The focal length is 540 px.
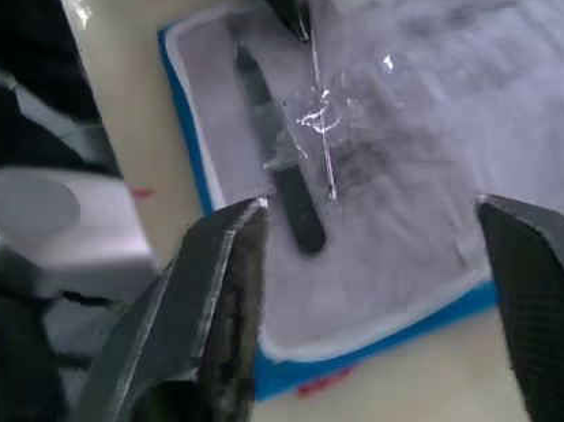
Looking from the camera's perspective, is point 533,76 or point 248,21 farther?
point 248,21

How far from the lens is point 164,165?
20.4cm

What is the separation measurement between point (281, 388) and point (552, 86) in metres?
0.14

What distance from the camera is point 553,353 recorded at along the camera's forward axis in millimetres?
67

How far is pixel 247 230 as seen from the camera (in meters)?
0.08

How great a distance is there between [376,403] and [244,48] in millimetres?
142

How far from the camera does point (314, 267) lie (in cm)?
16.9

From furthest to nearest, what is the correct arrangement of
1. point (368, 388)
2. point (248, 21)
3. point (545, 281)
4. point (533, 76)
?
point (248, 21)
point (533, 76)
point (368, 388)
point (545, 281)

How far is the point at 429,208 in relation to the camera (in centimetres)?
17.0

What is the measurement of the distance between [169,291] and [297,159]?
4.90 inches

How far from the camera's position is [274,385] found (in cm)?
15.9

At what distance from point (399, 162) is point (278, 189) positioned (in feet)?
0.14

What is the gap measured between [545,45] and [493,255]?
134 millimetres

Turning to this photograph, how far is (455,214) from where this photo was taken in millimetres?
168

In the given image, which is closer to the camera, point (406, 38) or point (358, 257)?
point (358, 257)

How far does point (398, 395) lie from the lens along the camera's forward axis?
15.3 centimetres

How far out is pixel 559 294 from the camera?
0.07 metres

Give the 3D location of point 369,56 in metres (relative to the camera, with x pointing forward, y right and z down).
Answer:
(0.201, 0.034, -0.060)

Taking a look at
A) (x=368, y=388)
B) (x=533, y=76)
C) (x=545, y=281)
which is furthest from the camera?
(x=533, y=76)

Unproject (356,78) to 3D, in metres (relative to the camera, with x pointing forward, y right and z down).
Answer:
(0.198, 0.028, -0.050)

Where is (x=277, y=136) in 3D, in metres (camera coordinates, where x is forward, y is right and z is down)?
(0.194, -0.002, -0.027)

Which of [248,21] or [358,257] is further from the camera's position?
[248,21]

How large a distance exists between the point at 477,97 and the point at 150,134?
0.407ft
